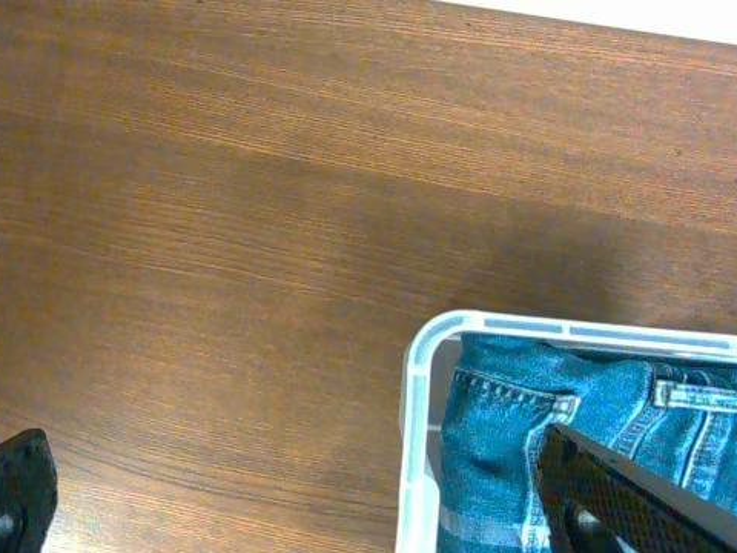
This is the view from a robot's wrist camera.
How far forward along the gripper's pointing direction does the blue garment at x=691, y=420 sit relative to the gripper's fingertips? Roughly 0.132 m.
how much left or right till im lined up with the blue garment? Right: 0.209 m.
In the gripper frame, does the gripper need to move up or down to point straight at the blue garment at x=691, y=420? Down.
